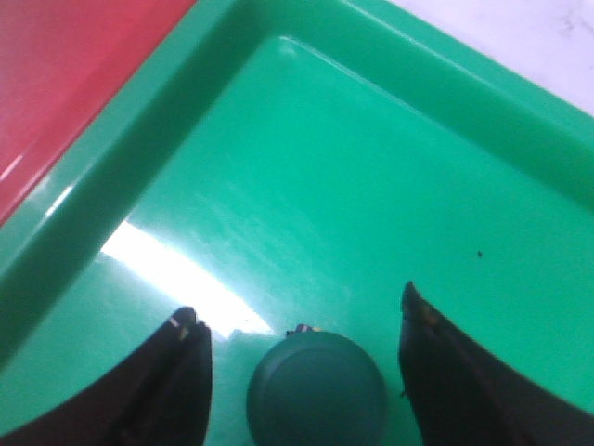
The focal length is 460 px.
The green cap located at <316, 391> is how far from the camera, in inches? Roughly 4.9 inches from the viewpoint.
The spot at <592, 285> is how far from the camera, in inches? Roughly 8.5 inches from the viewpoint.
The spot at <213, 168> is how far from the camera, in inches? Roughly 8.7 inches from the viewpoint.
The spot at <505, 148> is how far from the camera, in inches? Roughly 8.7 inches from the viewpoint.
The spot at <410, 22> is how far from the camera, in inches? Roughly 8.5 inches from the viewpoint.
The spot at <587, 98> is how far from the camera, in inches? Roughly 9.7 inches from the viewpoint.
